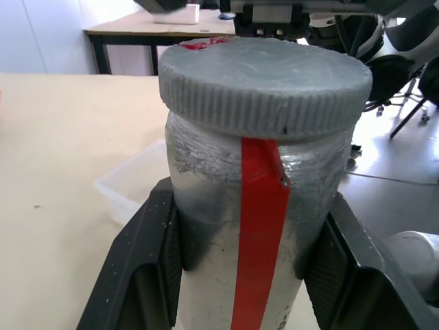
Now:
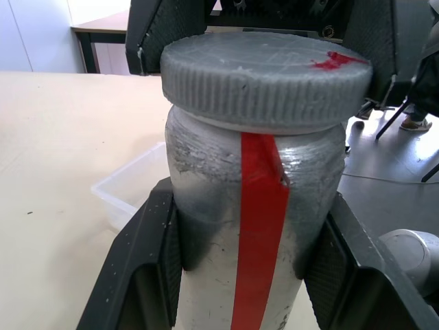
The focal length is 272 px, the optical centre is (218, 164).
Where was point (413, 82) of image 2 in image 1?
moved
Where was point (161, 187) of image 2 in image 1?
on the gripper
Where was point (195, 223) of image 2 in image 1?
on the gripper
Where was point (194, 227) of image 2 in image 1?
on the gripper
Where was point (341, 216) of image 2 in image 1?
on the gripper
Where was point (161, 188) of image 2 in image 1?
on the gripper
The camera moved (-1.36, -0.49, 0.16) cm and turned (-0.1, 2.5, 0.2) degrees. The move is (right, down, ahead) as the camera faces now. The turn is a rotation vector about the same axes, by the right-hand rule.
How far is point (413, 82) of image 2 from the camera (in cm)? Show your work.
Same point in image 1: it moved, so can't triangulate
Depth ≈ 5.7 cm
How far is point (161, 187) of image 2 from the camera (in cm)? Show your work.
Same point in image 1: it moves with the camera, so can't triangulate
Depth ≈ 7.9 cm
